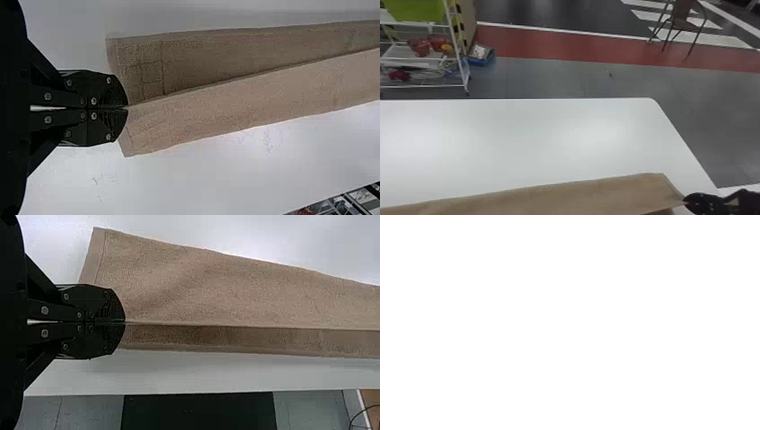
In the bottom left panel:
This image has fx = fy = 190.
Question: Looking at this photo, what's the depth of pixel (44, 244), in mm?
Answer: 251

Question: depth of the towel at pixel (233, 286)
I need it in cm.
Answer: 32.2

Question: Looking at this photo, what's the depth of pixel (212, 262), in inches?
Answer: 12.6

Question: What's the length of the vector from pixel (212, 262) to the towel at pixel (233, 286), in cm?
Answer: 5.2

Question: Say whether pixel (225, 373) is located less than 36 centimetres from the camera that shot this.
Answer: yes

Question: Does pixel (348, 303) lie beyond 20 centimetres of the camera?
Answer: yes

